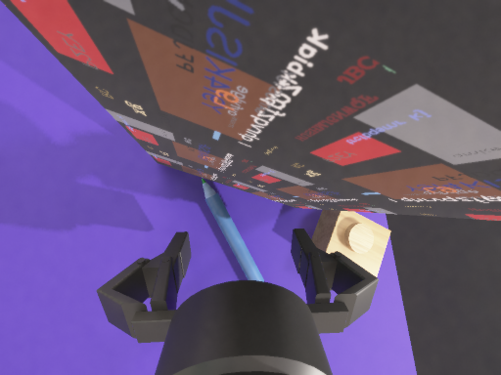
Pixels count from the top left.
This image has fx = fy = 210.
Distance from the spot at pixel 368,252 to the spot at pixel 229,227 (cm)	14 cm
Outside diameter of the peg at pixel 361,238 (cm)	3 cm
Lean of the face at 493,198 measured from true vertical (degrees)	0°
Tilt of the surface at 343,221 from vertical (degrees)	89°
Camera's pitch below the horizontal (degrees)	75°
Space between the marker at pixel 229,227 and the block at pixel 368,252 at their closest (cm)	5 cm
